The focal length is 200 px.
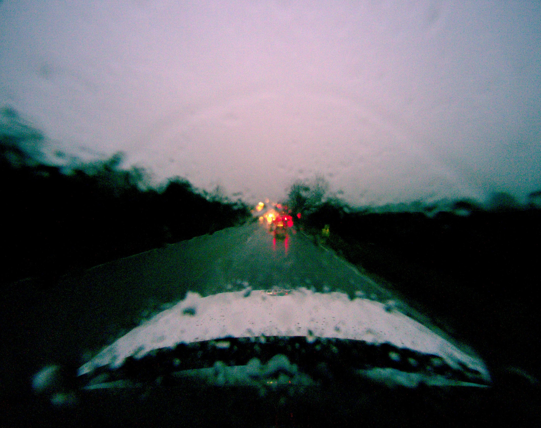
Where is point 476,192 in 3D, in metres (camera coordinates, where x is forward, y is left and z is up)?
(6.11, -6.10, 0.62)

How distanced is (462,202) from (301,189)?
4120 centimetres

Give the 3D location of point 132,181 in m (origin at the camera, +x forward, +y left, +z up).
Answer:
(15.45, 10.79, 2.39)

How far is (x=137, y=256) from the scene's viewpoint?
8.12m

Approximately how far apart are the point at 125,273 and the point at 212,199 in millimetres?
30880

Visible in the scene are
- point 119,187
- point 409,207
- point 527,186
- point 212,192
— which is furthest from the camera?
point 212,192

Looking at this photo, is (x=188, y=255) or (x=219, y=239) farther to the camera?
(x=219, y=239)

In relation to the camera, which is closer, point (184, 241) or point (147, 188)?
point (184, 241)

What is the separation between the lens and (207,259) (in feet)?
23.5

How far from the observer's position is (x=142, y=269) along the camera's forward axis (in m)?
5.95

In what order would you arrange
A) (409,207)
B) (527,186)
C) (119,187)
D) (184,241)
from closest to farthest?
(527,186) < (409,207) < (184,241) < (119,187)

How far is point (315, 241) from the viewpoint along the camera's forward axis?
10.9 metres

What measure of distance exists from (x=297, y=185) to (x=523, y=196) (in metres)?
42.8

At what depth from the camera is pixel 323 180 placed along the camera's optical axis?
33309 millimetres

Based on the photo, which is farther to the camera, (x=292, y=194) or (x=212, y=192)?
(x=292, y=194)

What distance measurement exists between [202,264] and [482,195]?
10.0 meters

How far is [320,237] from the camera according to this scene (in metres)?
12.5

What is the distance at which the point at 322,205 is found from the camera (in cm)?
2726

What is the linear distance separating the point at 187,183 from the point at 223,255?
19134 millimetres

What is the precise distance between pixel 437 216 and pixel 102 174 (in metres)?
19.8

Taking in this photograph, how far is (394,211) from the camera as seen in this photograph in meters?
13.2

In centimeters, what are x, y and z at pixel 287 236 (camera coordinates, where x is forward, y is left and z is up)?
(1868, -126, -211)

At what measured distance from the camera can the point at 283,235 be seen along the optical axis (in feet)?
61.4
